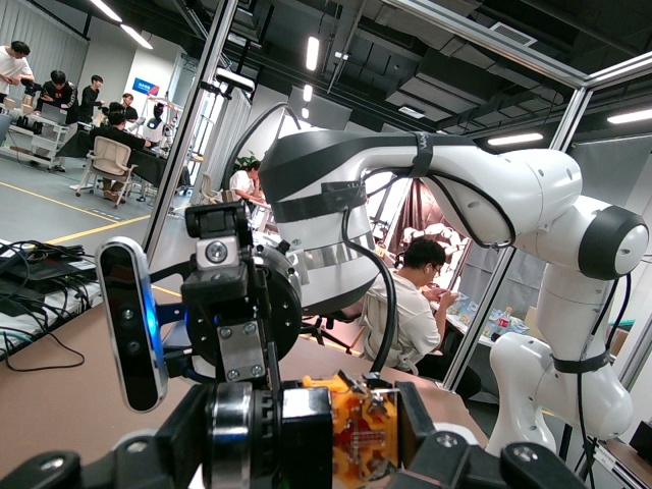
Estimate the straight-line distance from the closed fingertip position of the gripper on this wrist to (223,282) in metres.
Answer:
0.072

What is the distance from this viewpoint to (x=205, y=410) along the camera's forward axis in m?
0.135

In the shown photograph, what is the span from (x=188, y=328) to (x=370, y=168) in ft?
0.776

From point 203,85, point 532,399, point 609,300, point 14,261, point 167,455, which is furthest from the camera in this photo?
point 203,85

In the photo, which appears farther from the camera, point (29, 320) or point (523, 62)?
point (523, 62)

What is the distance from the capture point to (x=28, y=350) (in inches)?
32.35

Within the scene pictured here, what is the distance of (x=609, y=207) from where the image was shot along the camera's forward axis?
0.559 metres

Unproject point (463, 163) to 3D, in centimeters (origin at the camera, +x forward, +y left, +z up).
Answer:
(46.0, -15.6, 10.0)

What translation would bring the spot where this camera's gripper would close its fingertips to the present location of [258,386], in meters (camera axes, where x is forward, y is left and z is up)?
(0.061, 0.030, -0.017)

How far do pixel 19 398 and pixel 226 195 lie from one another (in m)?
0.701

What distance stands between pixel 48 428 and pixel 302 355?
76.8 centimetres

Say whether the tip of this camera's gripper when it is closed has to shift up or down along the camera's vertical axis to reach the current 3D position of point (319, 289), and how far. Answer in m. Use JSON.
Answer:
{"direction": "up", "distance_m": 0.027}

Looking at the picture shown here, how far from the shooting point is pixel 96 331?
38.77 inches

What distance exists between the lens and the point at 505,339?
2.746ft

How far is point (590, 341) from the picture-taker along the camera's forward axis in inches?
25.37

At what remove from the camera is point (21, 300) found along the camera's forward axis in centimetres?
91.9

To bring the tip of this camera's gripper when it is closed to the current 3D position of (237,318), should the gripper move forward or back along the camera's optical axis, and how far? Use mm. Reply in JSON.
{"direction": "forward", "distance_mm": 59}

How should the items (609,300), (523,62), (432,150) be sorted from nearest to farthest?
(432,150) → (609,300) → (523,62)

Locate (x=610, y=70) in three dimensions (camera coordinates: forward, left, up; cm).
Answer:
(128.4, -92.3, 58.4)

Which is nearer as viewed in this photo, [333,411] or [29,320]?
[333,411]

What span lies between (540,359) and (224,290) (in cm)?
72.9

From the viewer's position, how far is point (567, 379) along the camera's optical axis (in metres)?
0.680

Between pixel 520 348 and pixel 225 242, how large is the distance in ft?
2.465

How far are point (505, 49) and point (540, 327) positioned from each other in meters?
1.033

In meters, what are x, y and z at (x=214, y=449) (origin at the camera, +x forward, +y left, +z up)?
(0.119, 0.035, -0.061)

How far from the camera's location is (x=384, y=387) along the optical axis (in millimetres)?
141

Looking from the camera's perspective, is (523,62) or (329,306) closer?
(329,306)
